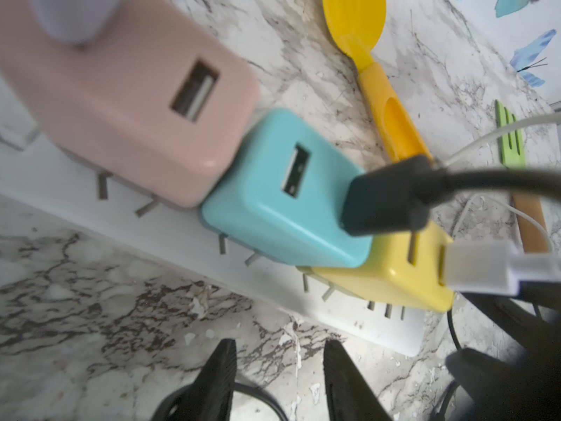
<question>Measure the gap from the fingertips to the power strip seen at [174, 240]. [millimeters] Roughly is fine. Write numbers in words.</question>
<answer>fifty-seven millimetres</answer>
